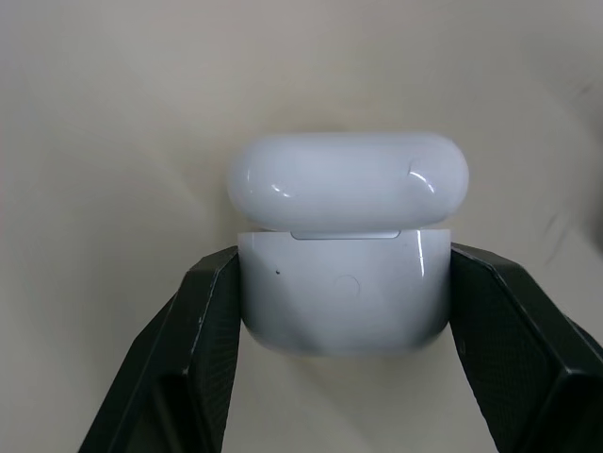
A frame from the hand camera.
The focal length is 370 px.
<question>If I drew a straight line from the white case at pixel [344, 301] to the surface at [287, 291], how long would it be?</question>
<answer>13 millimeters</answer>
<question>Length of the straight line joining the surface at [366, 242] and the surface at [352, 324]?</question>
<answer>18 millimeters</answer>
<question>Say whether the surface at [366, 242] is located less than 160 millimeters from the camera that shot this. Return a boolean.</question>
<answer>true</answer>
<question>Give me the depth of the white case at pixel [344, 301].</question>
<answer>81 millimeters</answer>
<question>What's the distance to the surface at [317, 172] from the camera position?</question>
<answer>78 millimeters</answer>
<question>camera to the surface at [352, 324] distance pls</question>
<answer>81 millimeters</answer>
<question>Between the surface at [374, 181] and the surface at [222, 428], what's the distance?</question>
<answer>57 millimeters</answer>
